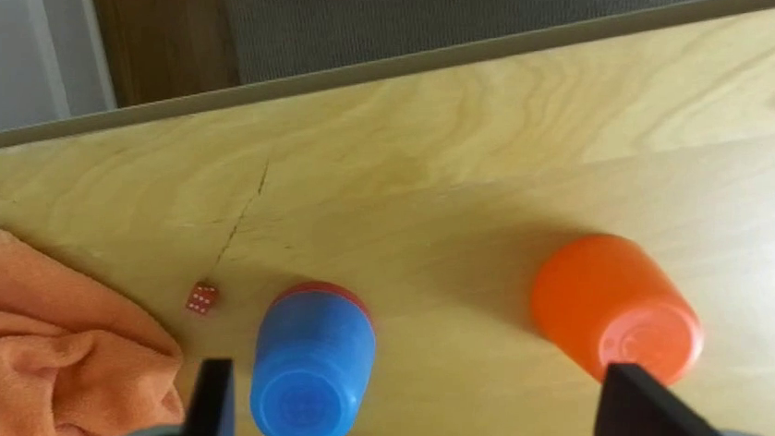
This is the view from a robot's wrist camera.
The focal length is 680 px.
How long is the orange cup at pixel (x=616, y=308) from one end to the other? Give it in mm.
102 mm
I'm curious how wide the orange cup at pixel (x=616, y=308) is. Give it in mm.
65 mm
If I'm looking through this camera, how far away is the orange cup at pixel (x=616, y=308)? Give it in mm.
334 mm
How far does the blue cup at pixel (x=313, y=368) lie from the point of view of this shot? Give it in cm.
34.6 cm
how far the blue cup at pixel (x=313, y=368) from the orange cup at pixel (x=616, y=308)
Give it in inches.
6.0 in
